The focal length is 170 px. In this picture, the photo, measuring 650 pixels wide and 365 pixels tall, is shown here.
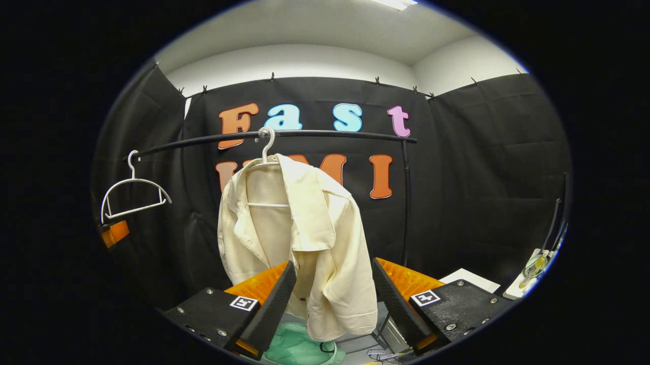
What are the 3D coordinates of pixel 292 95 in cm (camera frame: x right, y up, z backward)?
(-24.2, 71.5, -93.6)

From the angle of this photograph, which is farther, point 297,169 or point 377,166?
point 377,166

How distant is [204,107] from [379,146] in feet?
4.424

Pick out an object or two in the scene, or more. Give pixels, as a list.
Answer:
- green laundry hamper [294, 348]

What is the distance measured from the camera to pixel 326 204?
0.265 meters

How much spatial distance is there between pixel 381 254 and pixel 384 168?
0.701 metres

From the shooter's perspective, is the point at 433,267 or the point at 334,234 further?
the point at 433,267

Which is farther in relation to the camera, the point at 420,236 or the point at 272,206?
the point at 420,236

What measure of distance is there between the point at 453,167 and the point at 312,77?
4.450 ft

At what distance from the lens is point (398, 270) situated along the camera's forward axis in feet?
0.340

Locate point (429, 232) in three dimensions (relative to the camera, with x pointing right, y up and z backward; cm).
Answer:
(84.9, -43.8, -108.9)

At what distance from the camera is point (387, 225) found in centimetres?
102.2

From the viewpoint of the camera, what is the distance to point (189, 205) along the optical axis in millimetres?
775

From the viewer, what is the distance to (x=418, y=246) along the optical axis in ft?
3.541

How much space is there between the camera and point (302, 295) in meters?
0.340

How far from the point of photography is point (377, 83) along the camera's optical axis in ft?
3.330

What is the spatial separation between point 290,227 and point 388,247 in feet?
3.157

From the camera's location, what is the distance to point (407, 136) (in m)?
1.022
